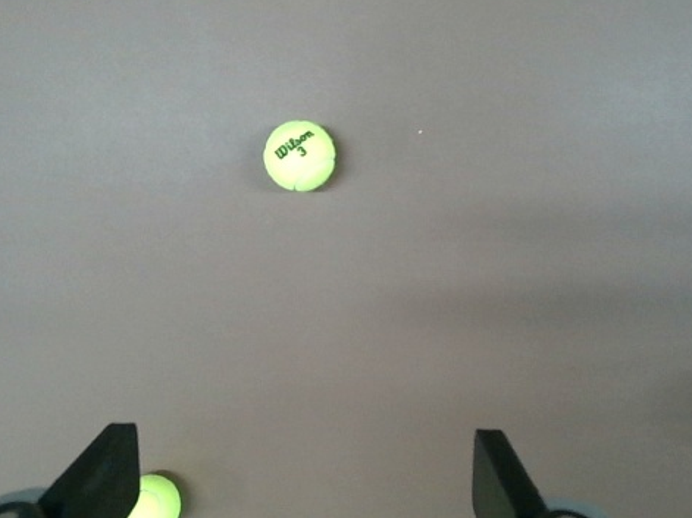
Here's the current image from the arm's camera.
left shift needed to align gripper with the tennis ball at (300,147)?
Yes
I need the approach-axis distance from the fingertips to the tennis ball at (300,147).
15 inches
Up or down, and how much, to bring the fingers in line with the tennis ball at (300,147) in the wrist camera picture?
Up: 5 inches
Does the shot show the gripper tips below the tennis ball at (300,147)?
Yes
